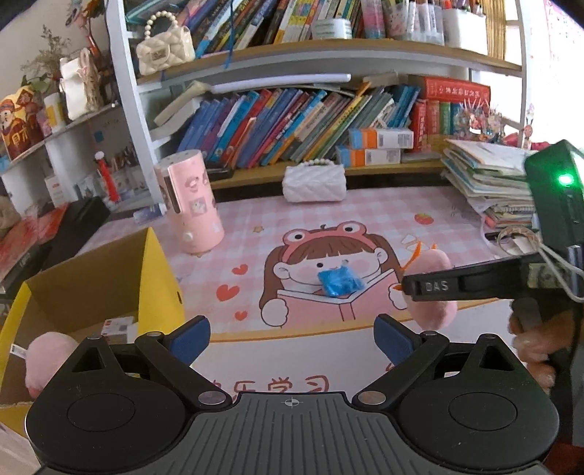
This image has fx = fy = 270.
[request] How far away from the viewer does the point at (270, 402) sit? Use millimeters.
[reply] Estimated at 59 mm.
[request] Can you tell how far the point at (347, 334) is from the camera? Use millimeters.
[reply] About 288 mm from the camera.
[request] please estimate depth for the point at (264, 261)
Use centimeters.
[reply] It's roughly 40.8 cm from the lens.
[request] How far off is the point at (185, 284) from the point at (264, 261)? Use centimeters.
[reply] 12.4 cm
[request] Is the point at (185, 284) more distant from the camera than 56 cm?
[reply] no
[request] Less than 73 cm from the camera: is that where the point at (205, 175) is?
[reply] yes
